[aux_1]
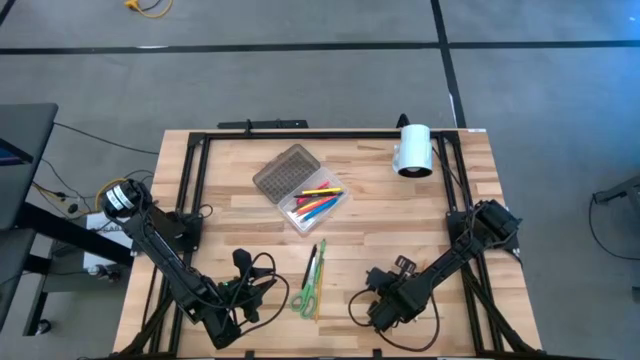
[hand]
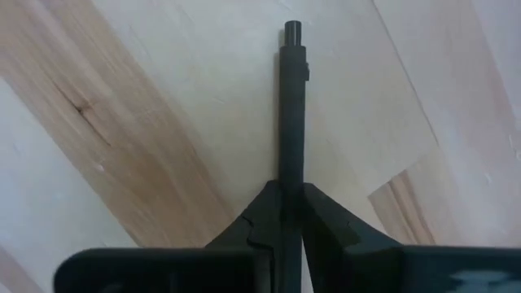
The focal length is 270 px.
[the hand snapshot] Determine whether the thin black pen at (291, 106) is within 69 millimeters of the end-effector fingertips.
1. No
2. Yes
2.
